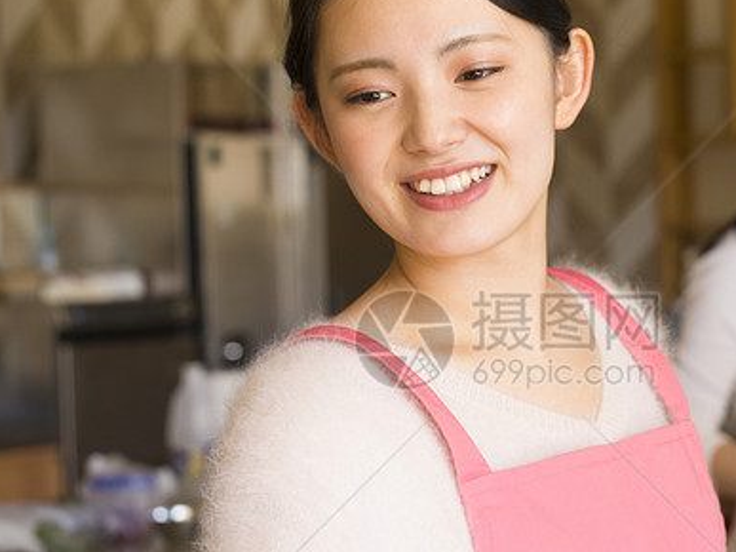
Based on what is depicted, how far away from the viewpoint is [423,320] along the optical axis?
109 cm

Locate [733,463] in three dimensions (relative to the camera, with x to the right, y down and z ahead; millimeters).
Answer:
(522, 268, 2462)

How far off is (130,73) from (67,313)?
1.05m

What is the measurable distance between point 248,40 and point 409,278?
20.2ft

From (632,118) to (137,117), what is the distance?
2218 millimetres

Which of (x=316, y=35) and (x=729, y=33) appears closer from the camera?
(x=316, y=35)

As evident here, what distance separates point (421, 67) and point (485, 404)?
0.69 feet

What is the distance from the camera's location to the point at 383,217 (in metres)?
1.07

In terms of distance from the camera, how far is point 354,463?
98 cm

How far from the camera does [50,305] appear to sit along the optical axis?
5.41m

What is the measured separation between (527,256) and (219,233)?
5.04m

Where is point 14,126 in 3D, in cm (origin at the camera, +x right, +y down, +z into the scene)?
(-125, -53, 635)

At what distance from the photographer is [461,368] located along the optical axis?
3.57ft

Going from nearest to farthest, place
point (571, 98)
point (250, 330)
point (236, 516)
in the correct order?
1. point (236, 516)
2. point (571, 98)
3. point (250, 330)

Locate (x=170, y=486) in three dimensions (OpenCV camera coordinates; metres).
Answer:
(-0.34, 0.36, 2.99)

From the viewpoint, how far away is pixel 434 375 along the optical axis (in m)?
1.06

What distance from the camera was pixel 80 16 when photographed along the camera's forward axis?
651 cm

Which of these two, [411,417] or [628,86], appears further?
[628,86]

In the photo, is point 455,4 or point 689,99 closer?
point 455,4

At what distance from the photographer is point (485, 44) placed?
3.41 ft

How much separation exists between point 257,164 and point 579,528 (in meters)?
5.25

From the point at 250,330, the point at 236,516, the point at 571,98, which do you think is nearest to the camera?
the point at 236,516

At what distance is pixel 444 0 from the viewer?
3.39 ft
